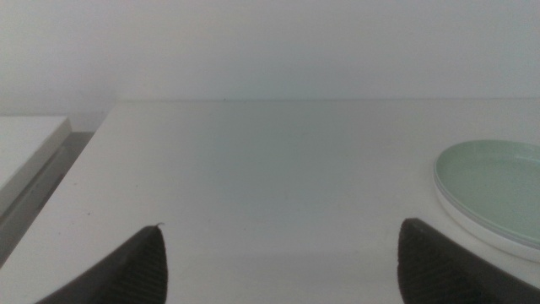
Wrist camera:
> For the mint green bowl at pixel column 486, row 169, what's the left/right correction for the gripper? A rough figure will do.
right 25 cm
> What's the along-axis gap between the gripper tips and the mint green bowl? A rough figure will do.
around 30 cm
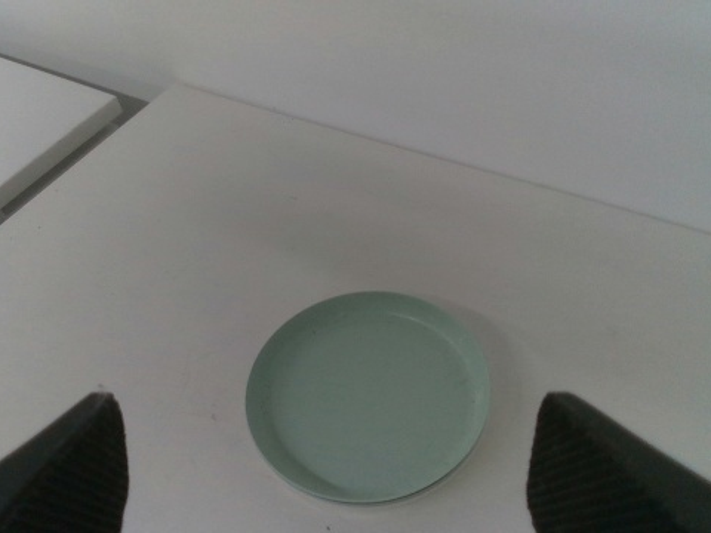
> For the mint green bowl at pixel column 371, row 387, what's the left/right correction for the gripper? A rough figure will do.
right 6 cm
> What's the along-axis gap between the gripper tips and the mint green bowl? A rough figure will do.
around 36 cm
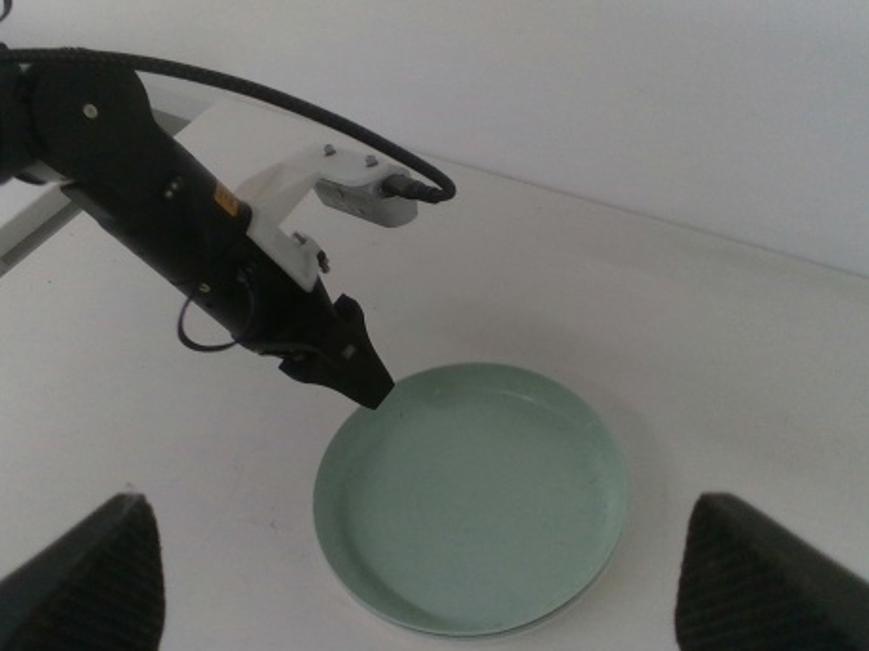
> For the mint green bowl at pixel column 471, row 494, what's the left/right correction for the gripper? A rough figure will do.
right 5 cm
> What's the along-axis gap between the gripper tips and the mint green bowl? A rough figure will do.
around 36 cm
